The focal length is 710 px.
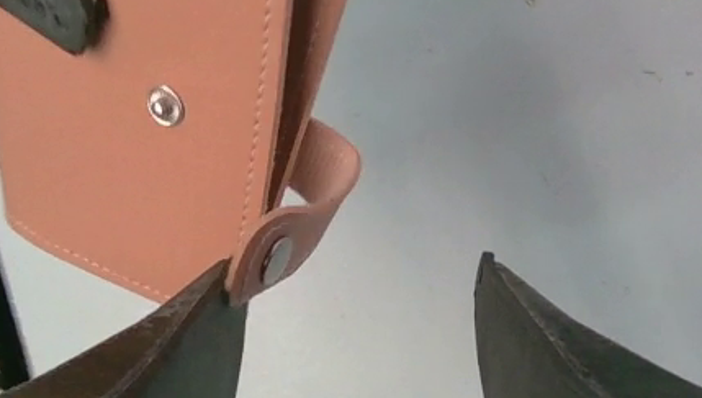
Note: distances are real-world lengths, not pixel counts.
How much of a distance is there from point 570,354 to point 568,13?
22.8cm

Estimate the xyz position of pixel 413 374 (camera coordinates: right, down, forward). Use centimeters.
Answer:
(2.5, 7.1, 28.6)

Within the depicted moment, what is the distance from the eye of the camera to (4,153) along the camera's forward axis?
17.5 centimetres

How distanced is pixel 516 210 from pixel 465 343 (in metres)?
0.058

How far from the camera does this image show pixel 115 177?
6.36 inches

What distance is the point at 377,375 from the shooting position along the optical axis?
0.287 m

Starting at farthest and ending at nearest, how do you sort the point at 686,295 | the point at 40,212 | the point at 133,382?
the point at 686,295 → the point at 40,212 → the point at 133,382

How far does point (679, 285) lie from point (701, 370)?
0.113ft

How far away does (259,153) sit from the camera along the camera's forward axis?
0.142 metres

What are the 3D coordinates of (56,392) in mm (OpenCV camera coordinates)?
(-34, 22, 81)

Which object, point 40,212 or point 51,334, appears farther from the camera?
point 51,334

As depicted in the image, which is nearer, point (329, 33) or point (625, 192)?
point (329, 33)

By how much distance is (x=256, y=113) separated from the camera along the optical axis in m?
0.138

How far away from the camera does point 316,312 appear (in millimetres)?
290

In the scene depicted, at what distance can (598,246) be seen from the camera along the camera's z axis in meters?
0.283

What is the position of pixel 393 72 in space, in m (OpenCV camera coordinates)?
(0.018, -0.053, 0.295)

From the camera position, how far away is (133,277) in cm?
17.2

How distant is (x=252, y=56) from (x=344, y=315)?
0.174 metres

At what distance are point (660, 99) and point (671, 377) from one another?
226 millimetres

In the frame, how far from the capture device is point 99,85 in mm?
152

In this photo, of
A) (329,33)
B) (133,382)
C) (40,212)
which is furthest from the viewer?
(40,212)

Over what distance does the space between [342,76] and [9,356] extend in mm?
184
